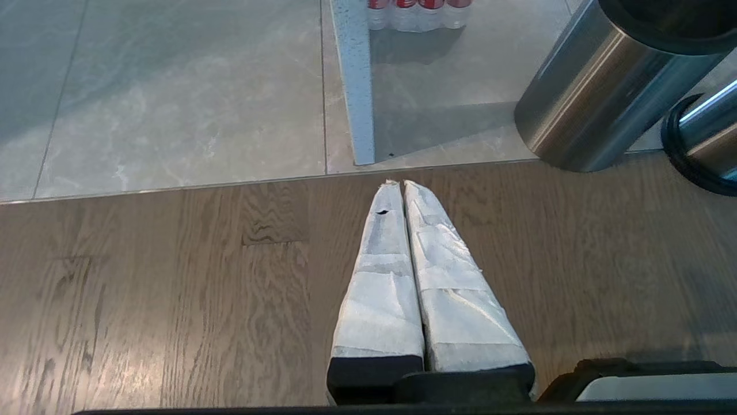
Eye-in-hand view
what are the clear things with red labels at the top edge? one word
Bottles
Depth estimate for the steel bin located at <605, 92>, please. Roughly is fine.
58 centimeters
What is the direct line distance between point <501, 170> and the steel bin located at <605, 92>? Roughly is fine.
24 centimeters
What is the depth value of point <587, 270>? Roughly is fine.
70 centimeters
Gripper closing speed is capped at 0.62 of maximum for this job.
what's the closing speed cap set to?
0.62 of maximum
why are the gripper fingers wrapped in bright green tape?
They're not green, the wrapping is white.
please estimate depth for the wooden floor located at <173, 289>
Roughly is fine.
71 centimeters
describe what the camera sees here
A gripper with white-wrapped fingers points down at a wood floor that meets grey tiles, with shiny metal cylinders at right and some bottles at the top.
